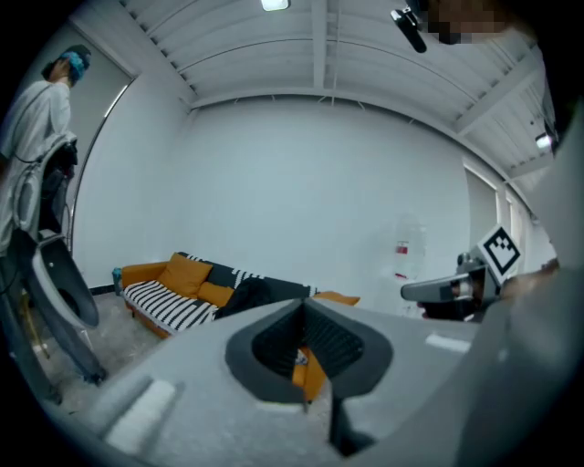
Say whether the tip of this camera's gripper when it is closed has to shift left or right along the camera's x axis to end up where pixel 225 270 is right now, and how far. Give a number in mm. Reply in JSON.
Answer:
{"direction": "left", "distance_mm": 670}

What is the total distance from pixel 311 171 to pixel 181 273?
1.59 meters

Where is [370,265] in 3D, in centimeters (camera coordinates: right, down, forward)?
(68.3, 30.8, 116.3)

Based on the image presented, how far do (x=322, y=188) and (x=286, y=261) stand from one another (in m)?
0.76

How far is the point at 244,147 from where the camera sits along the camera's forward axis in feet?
4.45

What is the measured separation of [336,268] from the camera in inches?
46.55

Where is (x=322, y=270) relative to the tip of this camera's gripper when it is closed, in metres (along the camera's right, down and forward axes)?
(0.230, 0.285, 1.080)

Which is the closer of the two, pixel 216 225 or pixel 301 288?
pixel 301 288

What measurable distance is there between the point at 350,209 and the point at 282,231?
667 mm

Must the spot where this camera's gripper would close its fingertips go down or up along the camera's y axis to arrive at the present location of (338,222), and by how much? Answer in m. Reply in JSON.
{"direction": "up", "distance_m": 0.149}

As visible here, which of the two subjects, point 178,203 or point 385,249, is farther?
point 178,203

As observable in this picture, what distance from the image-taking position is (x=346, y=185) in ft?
4.08

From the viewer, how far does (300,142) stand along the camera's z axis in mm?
1318

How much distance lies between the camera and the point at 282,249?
123.3 centimetres

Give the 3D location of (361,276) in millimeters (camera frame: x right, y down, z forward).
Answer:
(603, 406, 1158)

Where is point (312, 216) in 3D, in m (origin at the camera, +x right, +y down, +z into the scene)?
(0.152, -0.146, 1.241)

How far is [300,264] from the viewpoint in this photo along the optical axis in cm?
120.9

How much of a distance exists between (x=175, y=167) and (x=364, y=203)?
7.613 feet

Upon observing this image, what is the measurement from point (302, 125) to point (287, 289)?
174.0cm

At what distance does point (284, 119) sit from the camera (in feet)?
4.47

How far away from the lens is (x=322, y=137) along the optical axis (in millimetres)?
1307

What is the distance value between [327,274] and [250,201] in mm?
1000

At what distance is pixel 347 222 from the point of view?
3.981 feet

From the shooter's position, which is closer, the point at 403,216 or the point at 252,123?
the point at 403,216

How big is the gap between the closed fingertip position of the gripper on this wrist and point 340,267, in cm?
117.1
